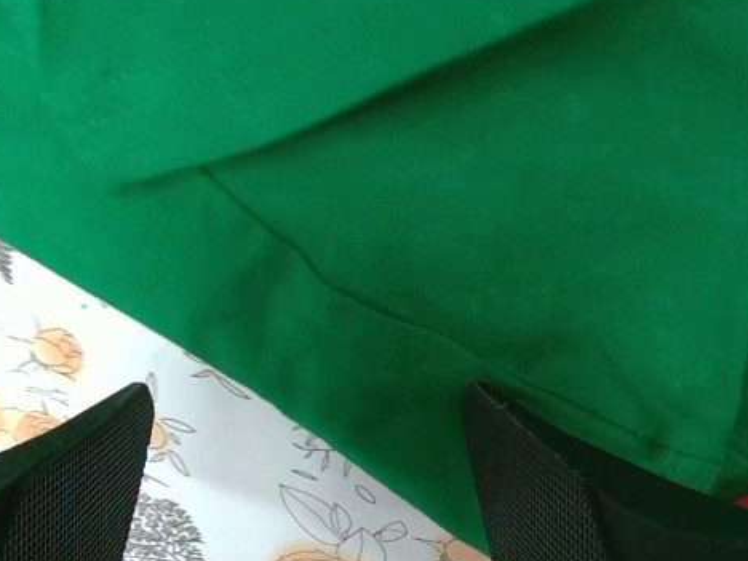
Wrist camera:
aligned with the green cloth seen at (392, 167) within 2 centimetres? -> Nope
